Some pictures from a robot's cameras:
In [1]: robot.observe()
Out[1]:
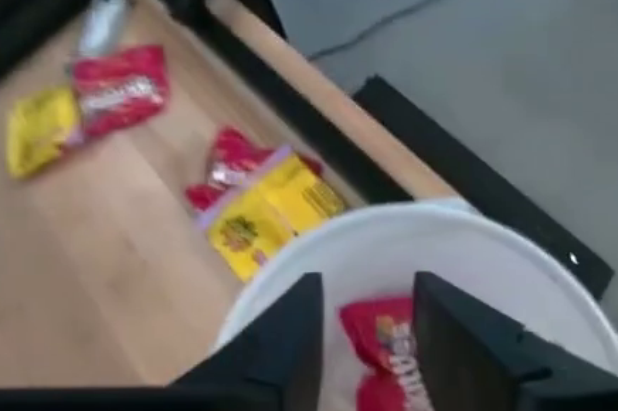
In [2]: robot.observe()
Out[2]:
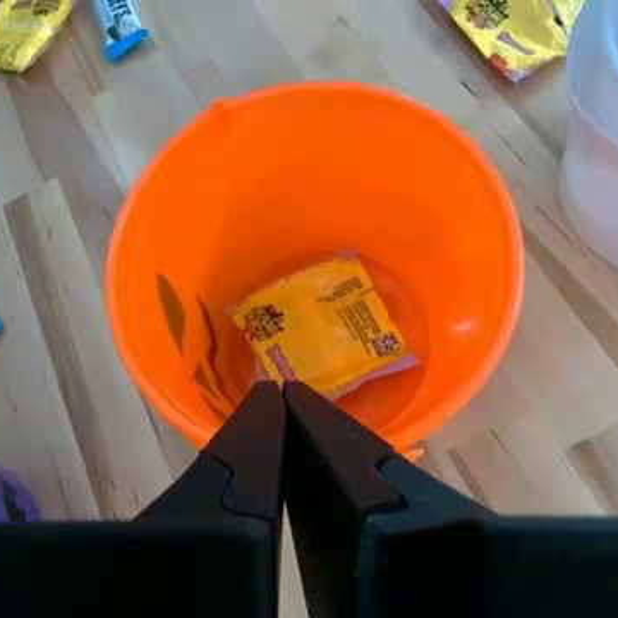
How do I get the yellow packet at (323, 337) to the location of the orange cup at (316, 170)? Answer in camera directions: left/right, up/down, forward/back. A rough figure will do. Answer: 8 mm left, 78 mm up and 30 mm back
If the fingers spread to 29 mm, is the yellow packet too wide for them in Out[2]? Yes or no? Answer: yes
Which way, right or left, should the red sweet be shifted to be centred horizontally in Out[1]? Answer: right
